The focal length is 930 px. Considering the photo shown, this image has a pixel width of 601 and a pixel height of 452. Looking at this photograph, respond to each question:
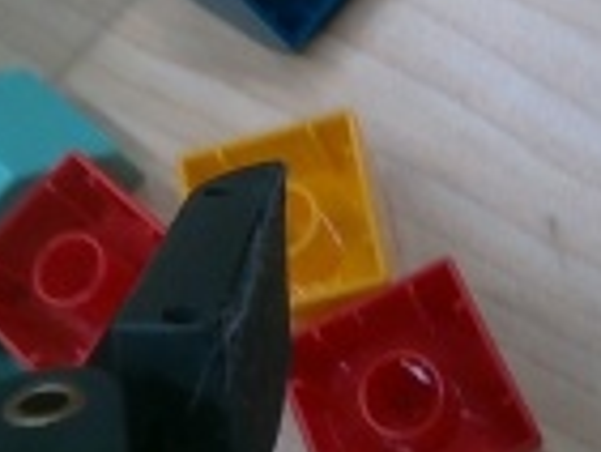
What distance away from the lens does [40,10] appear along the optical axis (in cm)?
21.3

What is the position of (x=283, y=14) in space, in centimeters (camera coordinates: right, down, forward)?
(-0.3, -4.2, 18.4)

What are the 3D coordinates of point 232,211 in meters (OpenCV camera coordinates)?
(-0.007, -0.002, 0.095)

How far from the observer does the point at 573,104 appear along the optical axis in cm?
16.9

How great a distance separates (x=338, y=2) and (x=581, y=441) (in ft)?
0.327

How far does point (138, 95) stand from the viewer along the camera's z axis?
19.7cm

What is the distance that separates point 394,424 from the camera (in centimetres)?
13.8

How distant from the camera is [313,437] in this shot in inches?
5.31

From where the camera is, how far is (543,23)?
17.7cm

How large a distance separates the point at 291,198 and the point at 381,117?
33mm

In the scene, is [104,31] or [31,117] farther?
[104,31]

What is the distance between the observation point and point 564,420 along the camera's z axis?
15.1 centimetres

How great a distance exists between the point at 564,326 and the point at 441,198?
0.107ft

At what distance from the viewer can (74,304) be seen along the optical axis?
0.158 meters

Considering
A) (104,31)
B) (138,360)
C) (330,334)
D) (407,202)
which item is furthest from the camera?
(104,31)

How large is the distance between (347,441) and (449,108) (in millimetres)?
69

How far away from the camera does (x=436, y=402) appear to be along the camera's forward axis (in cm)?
13.5

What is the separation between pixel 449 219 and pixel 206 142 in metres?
0.053

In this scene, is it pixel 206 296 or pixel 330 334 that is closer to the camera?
pixel 206 296

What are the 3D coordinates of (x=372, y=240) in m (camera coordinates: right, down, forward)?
(0.012, 0.002, 0.151)

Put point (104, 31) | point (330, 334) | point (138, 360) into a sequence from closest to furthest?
1. point (138, 360)
2. point (330, 334)
3. point (104, 31)

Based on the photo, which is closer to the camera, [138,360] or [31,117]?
[138,360]
